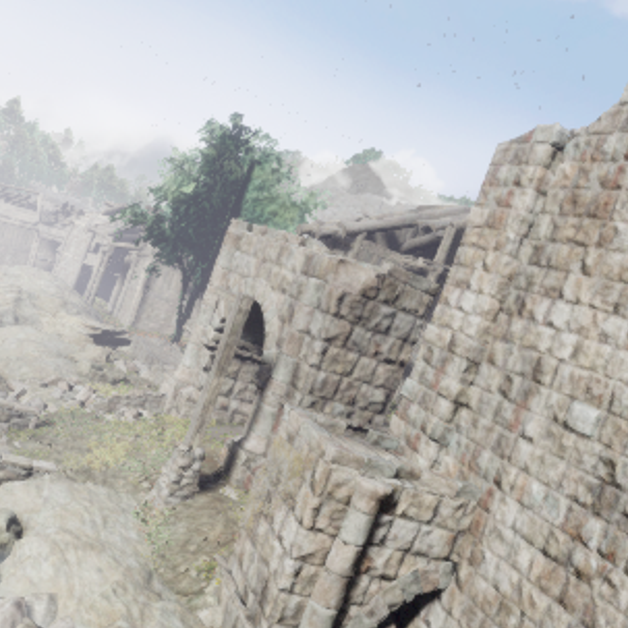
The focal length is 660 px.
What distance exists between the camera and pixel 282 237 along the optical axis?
59.1 feet

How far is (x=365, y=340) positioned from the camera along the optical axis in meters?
15.5

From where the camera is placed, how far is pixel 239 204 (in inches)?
1488

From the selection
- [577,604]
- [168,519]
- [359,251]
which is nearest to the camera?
[577,604]

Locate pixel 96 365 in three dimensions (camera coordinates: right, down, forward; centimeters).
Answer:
(-822, 201, 2429)

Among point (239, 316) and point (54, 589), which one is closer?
point (54, 589)

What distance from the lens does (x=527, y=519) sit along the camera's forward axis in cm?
934

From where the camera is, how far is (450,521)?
1006 cm

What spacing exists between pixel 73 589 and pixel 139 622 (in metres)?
1.49

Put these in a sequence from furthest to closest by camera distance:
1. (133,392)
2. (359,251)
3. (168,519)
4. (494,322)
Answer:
(359,251)
(133,392)
(168,519)
(494,322)

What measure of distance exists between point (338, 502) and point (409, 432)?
2.78 m

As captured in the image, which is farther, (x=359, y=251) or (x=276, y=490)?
(x=359, y=251)

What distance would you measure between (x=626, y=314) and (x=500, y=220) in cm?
291

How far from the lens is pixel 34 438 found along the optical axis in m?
16.8

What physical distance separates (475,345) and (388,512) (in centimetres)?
314

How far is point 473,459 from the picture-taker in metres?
10.6

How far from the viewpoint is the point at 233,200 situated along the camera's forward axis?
3794cm

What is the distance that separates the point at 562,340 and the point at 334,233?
20.7 metres

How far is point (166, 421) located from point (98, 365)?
6.53m

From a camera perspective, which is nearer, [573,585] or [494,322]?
[573,585]

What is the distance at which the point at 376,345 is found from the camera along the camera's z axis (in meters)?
15.7

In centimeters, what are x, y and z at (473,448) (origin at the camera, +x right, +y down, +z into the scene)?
(251, 219, 1064)

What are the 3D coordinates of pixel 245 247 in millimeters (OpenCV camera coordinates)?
(-2084, -1886, 19751)
